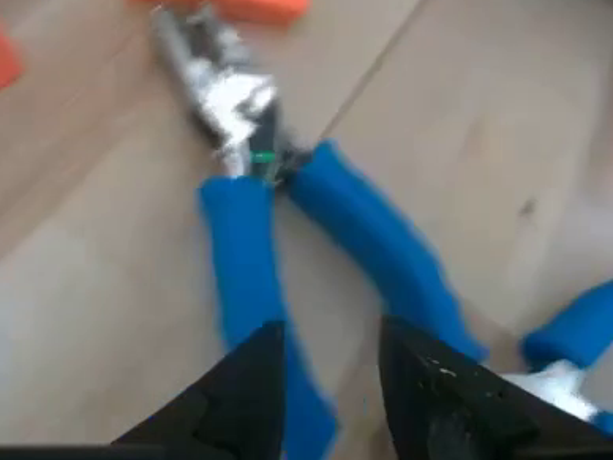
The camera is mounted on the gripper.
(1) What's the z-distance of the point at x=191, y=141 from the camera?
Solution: 157 mm
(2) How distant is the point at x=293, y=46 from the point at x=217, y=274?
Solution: 101 mm
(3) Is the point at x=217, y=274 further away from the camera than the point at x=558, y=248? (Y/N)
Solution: N
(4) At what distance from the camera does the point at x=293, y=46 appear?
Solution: 188 mm
